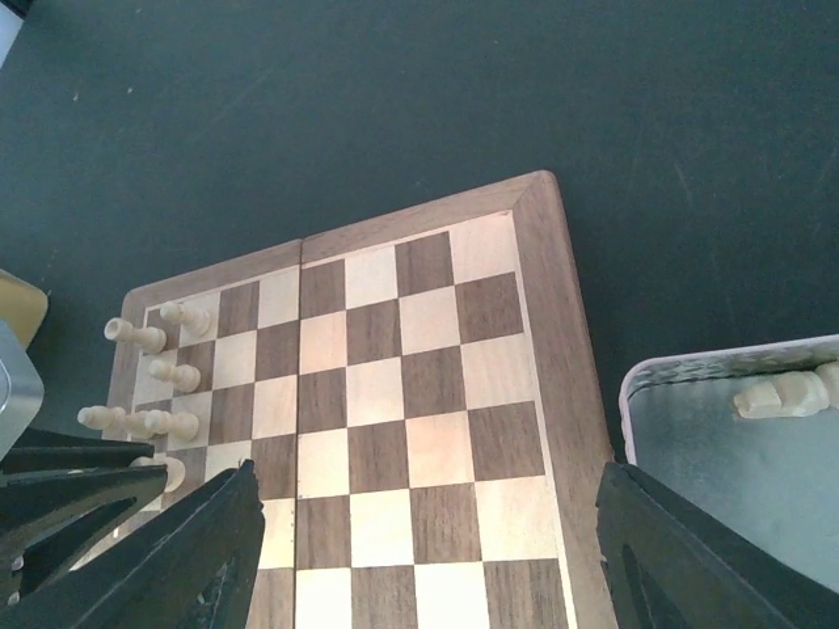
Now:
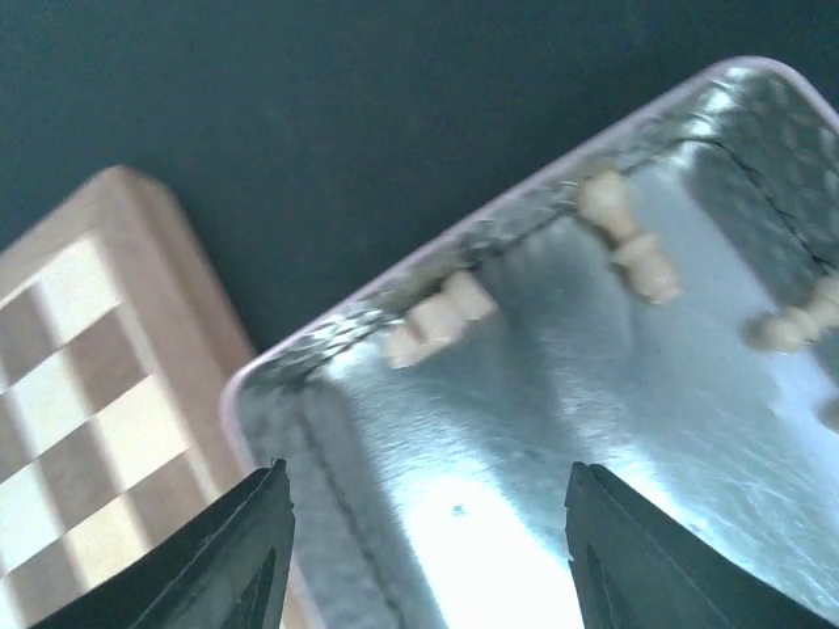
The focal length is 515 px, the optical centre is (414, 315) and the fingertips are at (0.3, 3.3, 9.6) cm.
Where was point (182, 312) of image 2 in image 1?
[572, 297]
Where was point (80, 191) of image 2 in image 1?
[511, 179]
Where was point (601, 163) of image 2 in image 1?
out of view
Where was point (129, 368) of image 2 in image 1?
[508, 321]
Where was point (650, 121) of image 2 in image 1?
out of view
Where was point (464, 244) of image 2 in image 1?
out of view
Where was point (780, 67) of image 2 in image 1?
out of view
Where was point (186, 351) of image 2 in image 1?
[567, 328]
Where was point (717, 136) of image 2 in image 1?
out of view
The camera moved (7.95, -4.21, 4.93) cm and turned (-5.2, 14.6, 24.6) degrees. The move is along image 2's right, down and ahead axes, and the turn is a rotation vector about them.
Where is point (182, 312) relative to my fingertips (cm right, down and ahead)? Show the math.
Match in image 1: (572, 297)
Lens distortion: small
Without the rotation = (572, 297) rotated by (5.2, -14.6, -24.6) degrees = (410, 218)
Disparity in x = 410 - 182 = 228 px
Pixels from centre = 410 - 414 = -4 px
Depth = (focal length * move right - pixels from centre * move ahead) / disparity = (515 * 7.95 - (-4) * 4.93) / 228 = (4094.25 - (-19.72)) / 228 = 4113.97 / 228 = 18.0 cm
Right of the camera = (x - centre x) * depth / focal length = (182 - 414) * 18.0 / 515 = -8.1 cm
Down from the camera = (y - centre y) * depth / focal length = (312 - 315) * 18.0 / 515 = -0.1 cm
From the fingertips = (right, down, depth) - fingertips = (-8.1, -0.1, 18.0) - (0.3, 3.3, 9.6) = (-8.4, -3.4, 8.4) cm
Between the fingers? no
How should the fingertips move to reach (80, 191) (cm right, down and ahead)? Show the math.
Match in image 1: (511, 179)
Lens distortion: small
Without the rotation = (511, 179) rotated by (5.2, -14.6, -24.6) degrees = (306, 128)
Disparity in x = 306 - 80 = 226 px
Pixels from centre = 306 - 414 = -108 px
Depth = (focal length * move right - pixels from centre * move ahead) / disparity = (515 * 7.95 - (-108) * 4.93) / 226 = (4094.25 - (-532.44)) / 226 = 4626.69 / 226 = 20.5 cm
Right of the camera ≈ -13.5 cm
Down from the camera ≈ -5.0 cm
From the fingertips = (right, down, depth) - fingertips = (-13.5, -5.0, 20.5) - (0.3, 3.3, 9.6) = (-13.8, -8.3, 10.9) cm
Between the fingers? no
